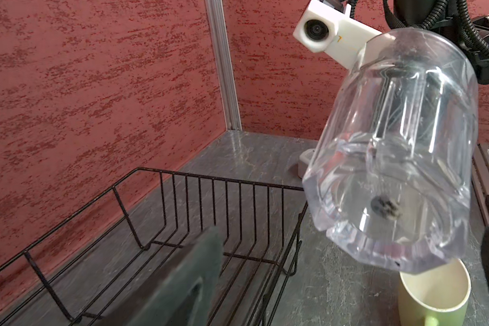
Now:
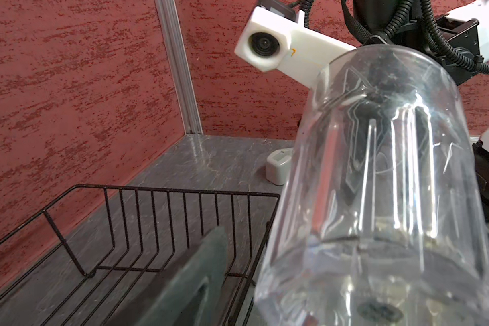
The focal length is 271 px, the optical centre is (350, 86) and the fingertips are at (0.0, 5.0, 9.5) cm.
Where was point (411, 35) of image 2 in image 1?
[448, 32]
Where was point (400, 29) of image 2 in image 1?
[436, 25]
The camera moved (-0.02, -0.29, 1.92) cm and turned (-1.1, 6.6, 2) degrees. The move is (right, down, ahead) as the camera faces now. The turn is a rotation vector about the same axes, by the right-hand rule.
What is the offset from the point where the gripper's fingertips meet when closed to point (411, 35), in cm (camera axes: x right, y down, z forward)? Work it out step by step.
Same point in image 1: (448, 32)
Lens distortion: small
Corrected for the turn = (448, 32) rotated by (1.1, -6.6, -2) degrees = (412, 26)
Parallax in y = 26 - 35 = -9 px, too small to triangulate
Estimated depth ~ 27.7 cm
Right of the camera ~ 6.2 cm
Down from the camera ~ -4.8 cm
From the fingertips = (right, down, depth) - fingertips = (6.2, -4.8, 27.7) - (0.0, 5.0, 9.5) = (6.2, -9.8, 18.2) cm
If I closed now, would that point be between the fingertips? no
